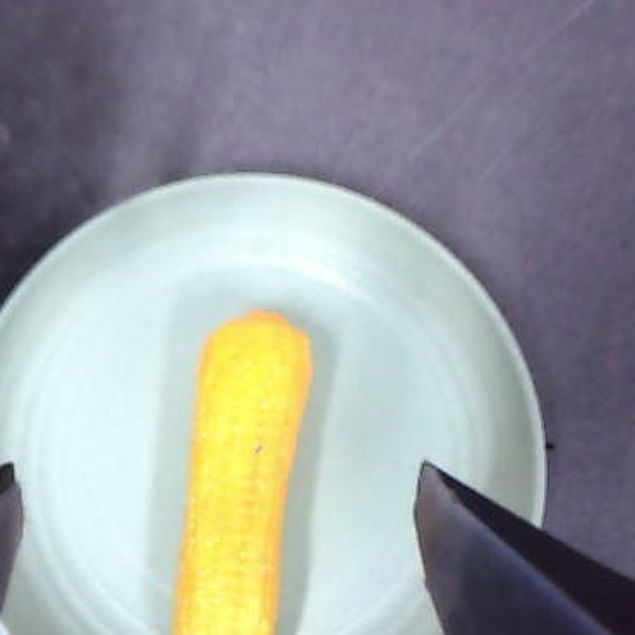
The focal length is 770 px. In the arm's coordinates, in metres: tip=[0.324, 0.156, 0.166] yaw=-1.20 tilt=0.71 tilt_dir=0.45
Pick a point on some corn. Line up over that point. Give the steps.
Corn: pixel (258, 362)
Where the gripper would land: (238, 538)
Gap right in the image ≈ 0.006 m
Gap up in the image ≈ 0.056 m
Image right, in the arm's axes = (cos(yaw), sin(yaw)) = (cos(-1.20), sin(-1.20)) = (0.362, -0.932)
Image up, in the arm's axes = (-sin(yaw), cos(yaw)) = (0.932, 0.362)
Move = gap right · image right + gap up · image up = 0.006 · (0.362, -0.932) + 0.056 · (0.932, 0.362) = (0.054, 0.015) m
Goal = tip + move = (0.324, 0.156) + (0.054, 0.015) = (0.378, 0.171) m
Length of the move = √(0.054² + 0.015²) = 0.056 m
Lined up to begin with (within 0.02 m)? 0.056 ≥ 0.02, so no
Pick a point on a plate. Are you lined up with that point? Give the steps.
Plate: pixel (78, 395)
Where the gripper would land: (238, 538)
Gap right in the image ≈ -0.063 m
Gap up in the image ≈ 0.054 m
Image right, in the arm's axes = (cos(yaw), sin(yaw)) = (cos(-1.20), sin(-1.20)) = (0.362, -0.932)
Image up, in the arm's axes = (-sin(yaw), cos(yaw)) = (0.932, 0.362)
Move = gap right · image right + gap up · image up = -0.063 · (0.362, -0.932) + 0.054 · (0.932, 0.362) = (0.028, 0.078) m
Goal = tip + move = (0.324, 0.156) + (0.028, 0.078) = (0.352, 0.234) m
Length of the move = √(0.028² + 0.078²) = 0.083 m
Lined up (within 0.02 m)? 0.083 ≥ 0.02, so no
